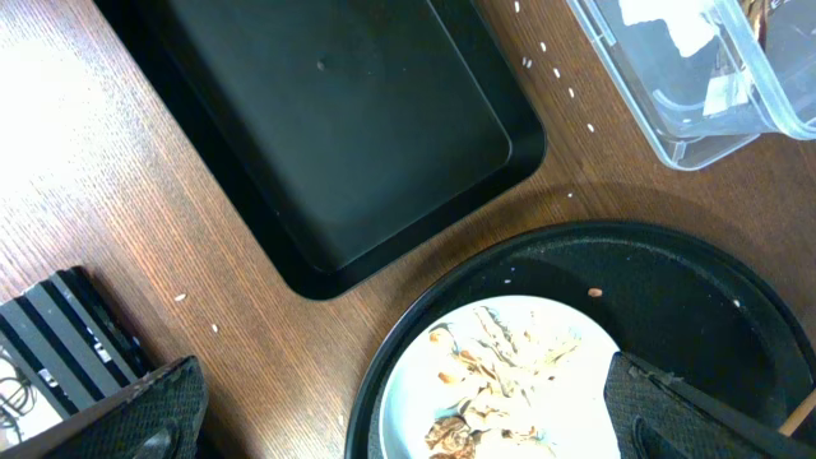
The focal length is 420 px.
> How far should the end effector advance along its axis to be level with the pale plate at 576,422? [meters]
0.147 m
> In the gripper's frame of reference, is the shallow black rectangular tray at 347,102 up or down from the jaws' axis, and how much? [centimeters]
2.6 cm up
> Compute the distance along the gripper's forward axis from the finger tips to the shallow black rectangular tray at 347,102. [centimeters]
22.4 cm
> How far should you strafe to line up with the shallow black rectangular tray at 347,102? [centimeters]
4.2 cm to the left
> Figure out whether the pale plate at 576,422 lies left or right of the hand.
right
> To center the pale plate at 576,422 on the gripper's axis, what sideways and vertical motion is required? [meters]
0.129 m to the right and 0.198 m down
